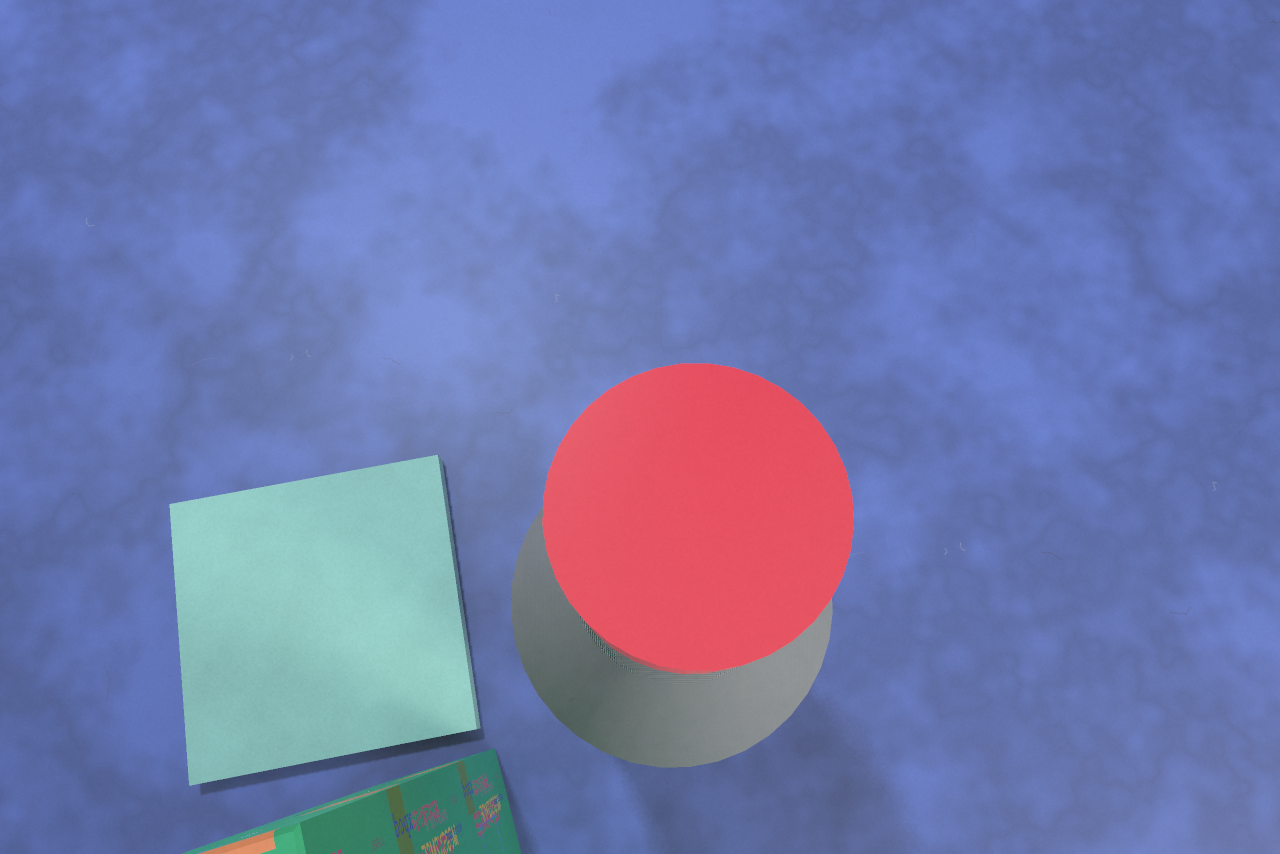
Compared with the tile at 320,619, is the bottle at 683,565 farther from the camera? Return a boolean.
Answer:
false
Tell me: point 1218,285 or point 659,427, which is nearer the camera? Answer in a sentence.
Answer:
Between point 1218,285 and point 659,427, the one that comes first in depth is point 659,427.
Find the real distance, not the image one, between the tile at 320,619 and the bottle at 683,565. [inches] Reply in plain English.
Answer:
Straight-line distance, the tile at 320,619 to the bottle at 683,565: 9.7 inches.
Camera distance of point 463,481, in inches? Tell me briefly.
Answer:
The scene depth at point 463,481 is 13.1 inches.
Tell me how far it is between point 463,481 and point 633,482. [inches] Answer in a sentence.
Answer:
The direct distance between point 463,481 and point 633,482 works out to 9.6 inches.
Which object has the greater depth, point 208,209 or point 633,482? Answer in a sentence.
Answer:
Of the pair point 208,209 and point 633,482, the one farther out is point 208,209.
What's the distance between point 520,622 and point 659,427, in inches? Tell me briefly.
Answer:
The estimated distance from point 659,427 to point 520,622 is 3.6 inches.
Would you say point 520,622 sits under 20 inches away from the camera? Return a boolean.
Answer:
true
